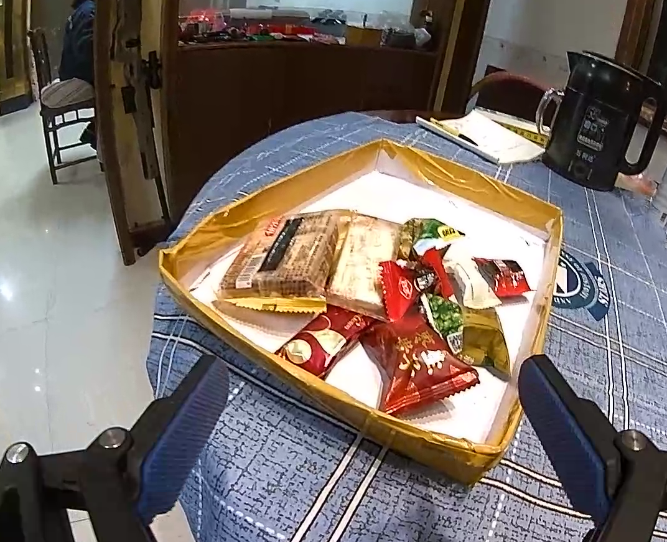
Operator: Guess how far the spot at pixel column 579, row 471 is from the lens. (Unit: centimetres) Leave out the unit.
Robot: 6.4
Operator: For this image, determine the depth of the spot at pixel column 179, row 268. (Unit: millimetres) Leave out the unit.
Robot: 236
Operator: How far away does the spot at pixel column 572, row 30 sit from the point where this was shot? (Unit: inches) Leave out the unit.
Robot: 52.1
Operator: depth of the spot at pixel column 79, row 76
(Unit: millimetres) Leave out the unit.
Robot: 1584
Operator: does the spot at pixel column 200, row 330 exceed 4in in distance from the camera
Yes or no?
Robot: Yes
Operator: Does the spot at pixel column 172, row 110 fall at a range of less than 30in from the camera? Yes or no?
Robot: No
